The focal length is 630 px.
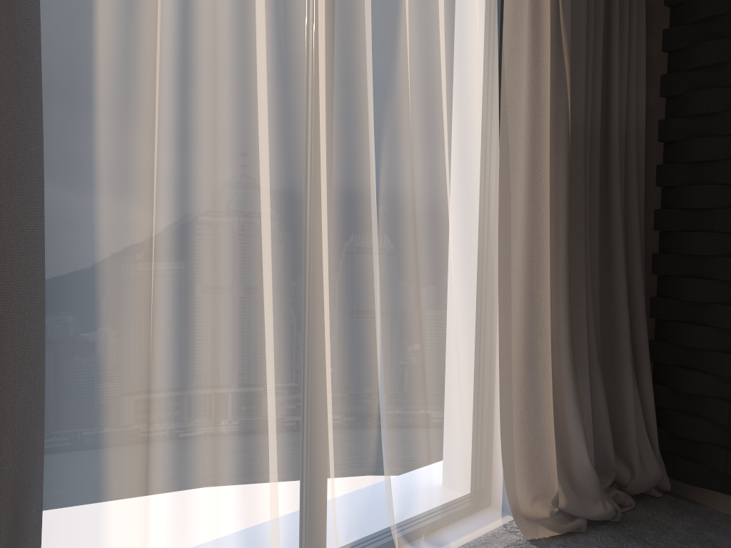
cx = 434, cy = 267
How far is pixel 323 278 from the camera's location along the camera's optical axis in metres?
1.70

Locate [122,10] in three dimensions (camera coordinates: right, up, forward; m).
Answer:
(-0.67, 0.55, 1.35)

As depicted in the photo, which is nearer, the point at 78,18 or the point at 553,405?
the point at 78,18

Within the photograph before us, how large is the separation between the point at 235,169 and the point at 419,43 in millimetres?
781

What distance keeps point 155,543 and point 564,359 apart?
1503 mm

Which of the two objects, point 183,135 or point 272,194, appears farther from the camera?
point 272,194

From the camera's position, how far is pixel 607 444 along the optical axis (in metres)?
2.59

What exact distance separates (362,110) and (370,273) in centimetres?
46

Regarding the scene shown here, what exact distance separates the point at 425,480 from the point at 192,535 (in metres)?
0.79

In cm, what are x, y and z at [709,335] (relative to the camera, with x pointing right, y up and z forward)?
(116, -28, 265)

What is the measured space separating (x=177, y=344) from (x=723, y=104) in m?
2.28

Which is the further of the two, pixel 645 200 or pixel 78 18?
pixel 645 200

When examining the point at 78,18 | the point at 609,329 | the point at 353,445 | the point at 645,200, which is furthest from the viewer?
the point at 645,200

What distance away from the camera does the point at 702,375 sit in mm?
2673

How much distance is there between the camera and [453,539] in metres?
2.29

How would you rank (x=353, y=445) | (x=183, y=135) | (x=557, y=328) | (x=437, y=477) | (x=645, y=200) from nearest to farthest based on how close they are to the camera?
(x=183, y=135), (x=353, y=445), (x=437, y=477), (x=557, y=328), (x=645, y=200)

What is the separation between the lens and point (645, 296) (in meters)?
2.99

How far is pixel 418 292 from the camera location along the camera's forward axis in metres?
2.02

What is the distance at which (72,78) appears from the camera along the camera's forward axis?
1.29 m

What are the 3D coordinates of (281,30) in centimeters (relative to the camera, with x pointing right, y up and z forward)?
(-40, 62, 164)

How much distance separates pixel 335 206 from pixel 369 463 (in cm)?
77

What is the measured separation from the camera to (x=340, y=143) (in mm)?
1808

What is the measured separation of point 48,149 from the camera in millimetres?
1261
